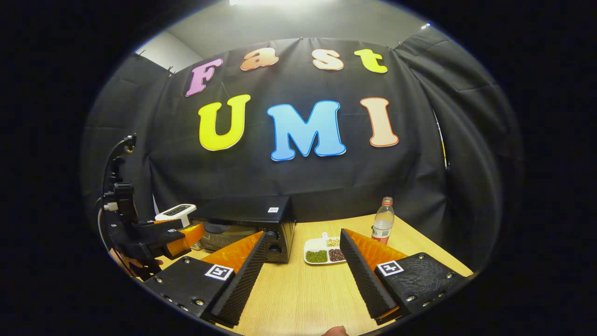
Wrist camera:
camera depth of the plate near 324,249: 17.1 in.
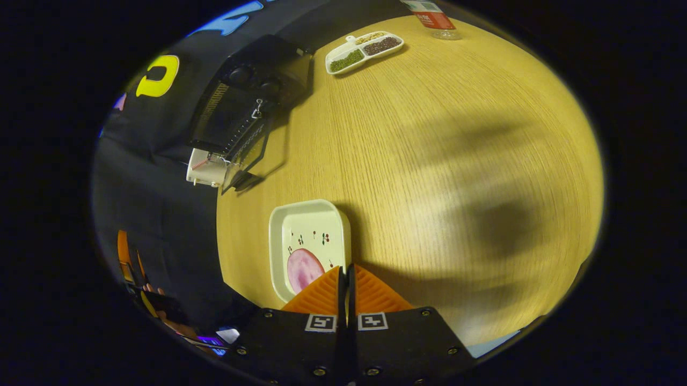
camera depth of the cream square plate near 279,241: 8.4 in.
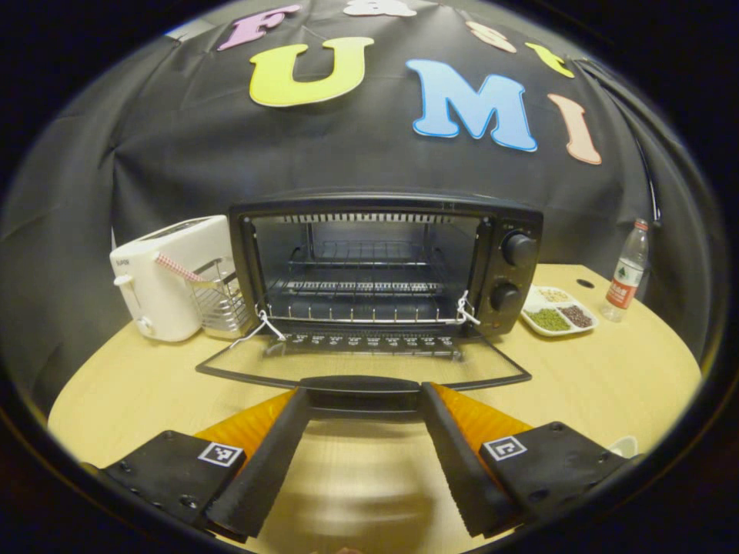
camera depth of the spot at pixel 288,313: 12.7 in.
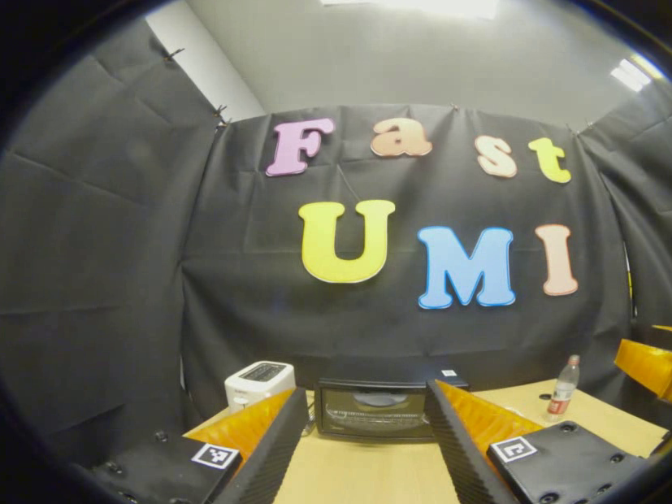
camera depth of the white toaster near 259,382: 21.1 in.
